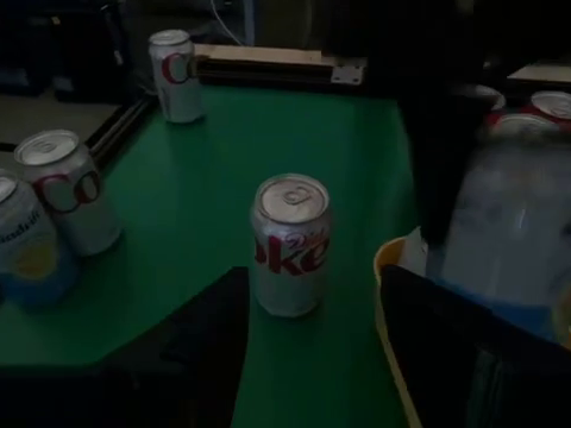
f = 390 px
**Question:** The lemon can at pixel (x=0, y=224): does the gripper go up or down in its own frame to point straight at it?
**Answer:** down

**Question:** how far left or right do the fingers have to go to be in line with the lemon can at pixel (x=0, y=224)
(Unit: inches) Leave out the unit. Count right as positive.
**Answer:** -8.8

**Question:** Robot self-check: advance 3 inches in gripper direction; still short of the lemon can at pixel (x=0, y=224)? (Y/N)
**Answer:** Y

